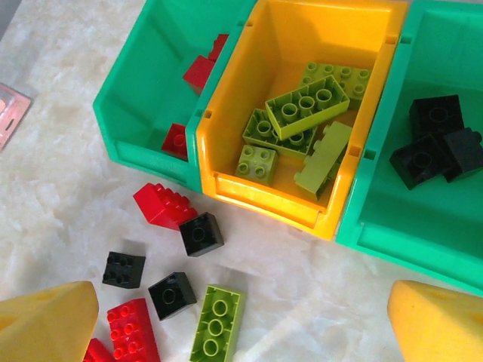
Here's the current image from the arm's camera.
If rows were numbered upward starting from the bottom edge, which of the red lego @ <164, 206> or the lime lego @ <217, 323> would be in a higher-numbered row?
The red lego
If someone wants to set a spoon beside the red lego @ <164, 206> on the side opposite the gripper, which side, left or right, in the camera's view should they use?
Left
